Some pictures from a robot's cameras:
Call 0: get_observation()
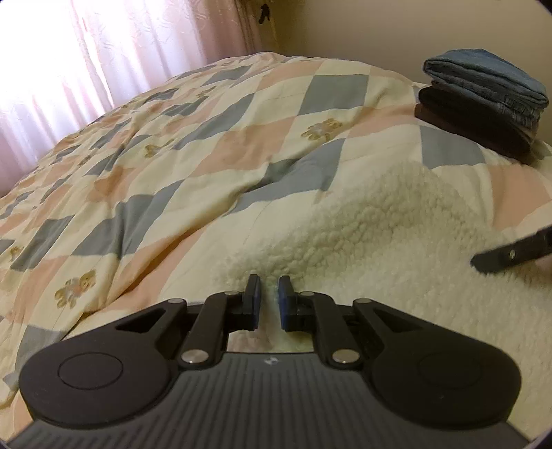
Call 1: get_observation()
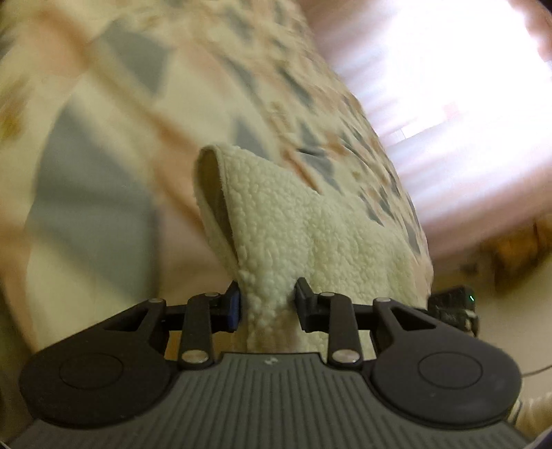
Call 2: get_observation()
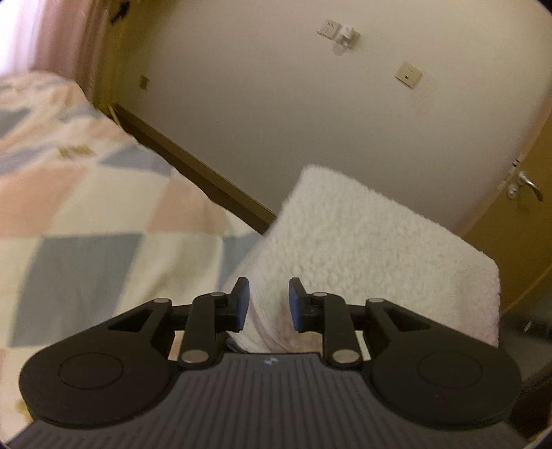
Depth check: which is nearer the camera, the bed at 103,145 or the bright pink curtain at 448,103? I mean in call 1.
The bed is the nearer one.
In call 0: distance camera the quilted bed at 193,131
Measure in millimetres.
It's roughly 510 mm from the lens.
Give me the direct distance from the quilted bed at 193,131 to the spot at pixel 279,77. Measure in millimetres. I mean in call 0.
Around 235 mm, point to point.
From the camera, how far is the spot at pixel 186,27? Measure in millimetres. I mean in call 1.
388 mm, roughly.
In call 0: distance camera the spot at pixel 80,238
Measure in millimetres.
Somewhere near 325 mm.
